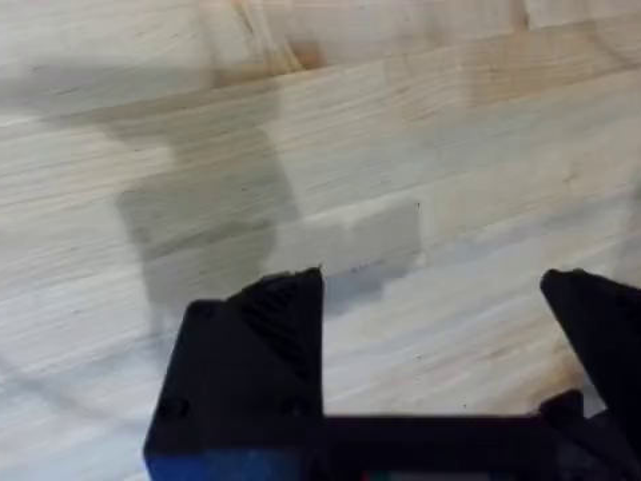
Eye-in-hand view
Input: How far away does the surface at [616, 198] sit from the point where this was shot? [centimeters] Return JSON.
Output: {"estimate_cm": 42.3}
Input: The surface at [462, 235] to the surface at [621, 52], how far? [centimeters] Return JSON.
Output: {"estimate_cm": 20.1}
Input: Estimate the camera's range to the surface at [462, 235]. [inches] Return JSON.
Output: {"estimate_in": 14.8}
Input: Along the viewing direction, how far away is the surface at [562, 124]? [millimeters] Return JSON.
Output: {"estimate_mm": 387}
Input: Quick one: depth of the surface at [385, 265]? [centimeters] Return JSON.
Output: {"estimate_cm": 35.7}
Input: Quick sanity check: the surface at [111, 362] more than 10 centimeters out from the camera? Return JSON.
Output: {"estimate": true}
